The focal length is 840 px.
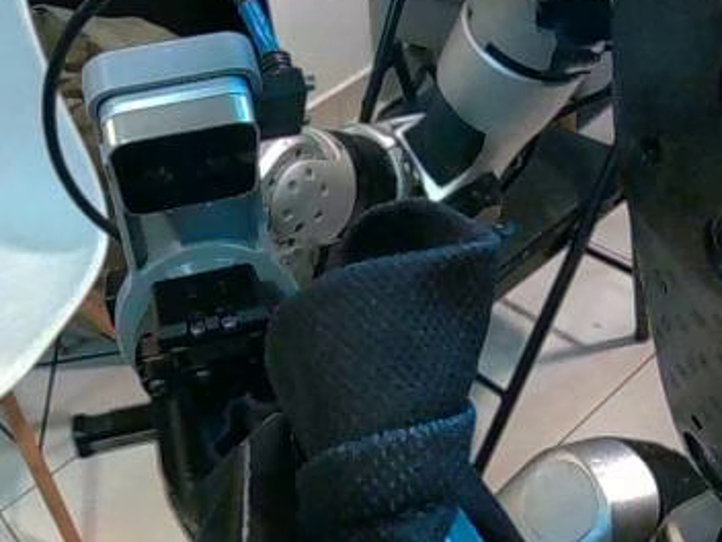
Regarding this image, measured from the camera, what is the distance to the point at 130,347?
0.841 ft

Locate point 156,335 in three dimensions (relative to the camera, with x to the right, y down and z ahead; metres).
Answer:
(-0.062, 0.019, 0.244)

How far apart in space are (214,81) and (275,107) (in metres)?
0.028

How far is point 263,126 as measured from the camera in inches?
10.11

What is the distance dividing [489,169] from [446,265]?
368 mm

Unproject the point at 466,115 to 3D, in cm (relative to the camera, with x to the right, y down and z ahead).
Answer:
(4.8, -7.3, 40.8)

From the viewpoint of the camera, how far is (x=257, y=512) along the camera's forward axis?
0.244ft

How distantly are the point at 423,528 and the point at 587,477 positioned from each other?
374 millimetres

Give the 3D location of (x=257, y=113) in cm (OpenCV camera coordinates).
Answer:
(-3.1, -4.6, 24.6)

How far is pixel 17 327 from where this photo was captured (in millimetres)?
920

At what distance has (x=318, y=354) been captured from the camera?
7.4cm

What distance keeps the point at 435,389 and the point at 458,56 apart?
1.138 feet

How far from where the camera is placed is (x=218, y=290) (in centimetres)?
25.0

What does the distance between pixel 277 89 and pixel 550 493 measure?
274 millimetres

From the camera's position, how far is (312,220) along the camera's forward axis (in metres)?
0.391

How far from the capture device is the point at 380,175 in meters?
0.416

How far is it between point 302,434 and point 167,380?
174 mm

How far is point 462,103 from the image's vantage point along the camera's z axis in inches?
15.97
